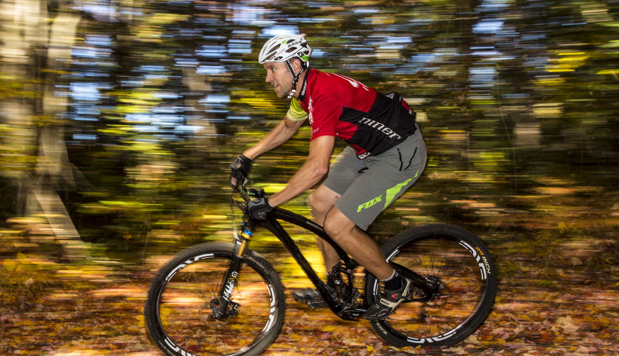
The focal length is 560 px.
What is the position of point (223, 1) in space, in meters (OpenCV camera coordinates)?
(-0.95, -1.91, 6.05)

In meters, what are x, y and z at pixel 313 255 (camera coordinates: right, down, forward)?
(0.02, 0.65, 4.66)

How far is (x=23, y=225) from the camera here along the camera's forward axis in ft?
18.5

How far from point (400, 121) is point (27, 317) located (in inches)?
159

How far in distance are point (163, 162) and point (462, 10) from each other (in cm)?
361

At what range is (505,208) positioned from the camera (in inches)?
258

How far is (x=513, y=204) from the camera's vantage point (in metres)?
6.57

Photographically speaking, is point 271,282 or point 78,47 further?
point 78,47

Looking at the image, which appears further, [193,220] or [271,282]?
[193,220]

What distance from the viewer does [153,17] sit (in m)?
5.96

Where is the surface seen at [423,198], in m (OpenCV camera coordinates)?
(1.24, 0.24, 6.39)

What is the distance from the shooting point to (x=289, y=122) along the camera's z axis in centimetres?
418

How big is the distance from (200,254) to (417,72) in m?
3.57

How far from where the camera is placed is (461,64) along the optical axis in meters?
6.35

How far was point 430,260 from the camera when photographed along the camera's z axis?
14.8 feet

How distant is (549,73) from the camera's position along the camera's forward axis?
6.37 metres

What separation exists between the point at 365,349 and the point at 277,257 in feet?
5.62

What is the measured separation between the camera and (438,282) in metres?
4.47

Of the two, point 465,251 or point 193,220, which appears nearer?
point 465,251

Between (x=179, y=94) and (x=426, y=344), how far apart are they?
3.57 metres

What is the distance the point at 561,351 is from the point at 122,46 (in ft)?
16.5
